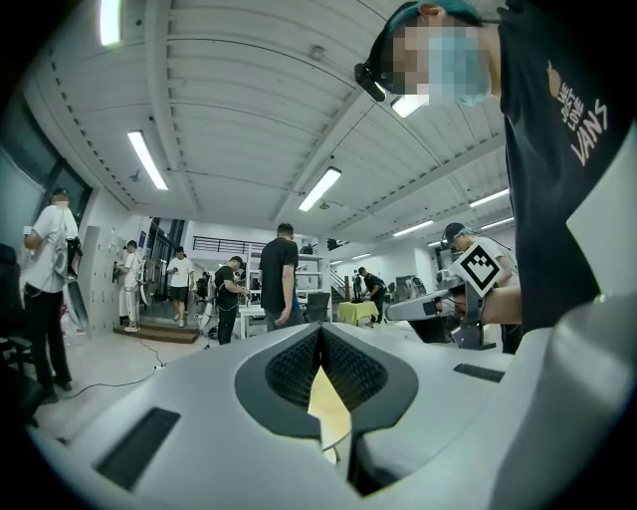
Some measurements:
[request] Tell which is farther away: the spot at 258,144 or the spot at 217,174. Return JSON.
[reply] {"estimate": "spot at 217,174"}
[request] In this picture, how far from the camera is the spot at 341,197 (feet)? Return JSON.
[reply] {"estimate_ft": 11}
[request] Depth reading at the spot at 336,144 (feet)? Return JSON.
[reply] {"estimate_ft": 6}
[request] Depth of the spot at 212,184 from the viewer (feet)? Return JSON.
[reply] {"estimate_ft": 8}
